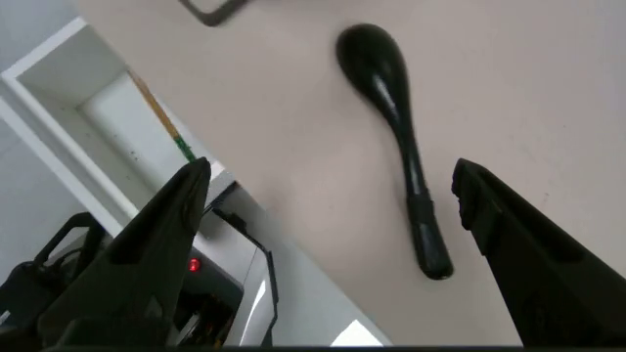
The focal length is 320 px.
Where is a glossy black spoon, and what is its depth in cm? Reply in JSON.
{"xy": [401, 147], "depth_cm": 18.8}
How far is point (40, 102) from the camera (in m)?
0.475
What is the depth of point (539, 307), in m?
0.078
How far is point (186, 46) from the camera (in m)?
0.202
